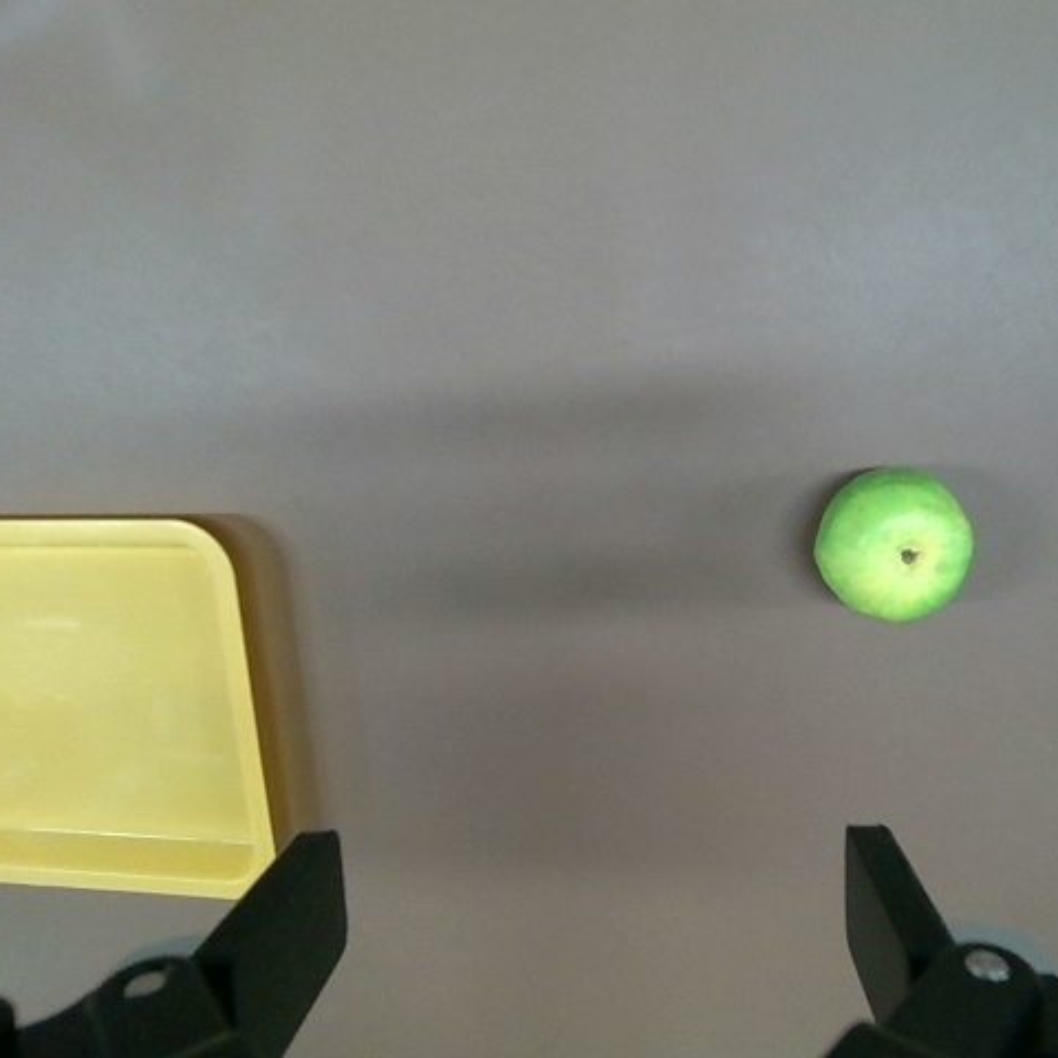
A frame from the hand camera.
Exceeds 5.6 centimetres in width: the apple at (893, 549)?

Yes.

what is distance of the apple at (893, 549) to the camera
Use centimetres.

41.0

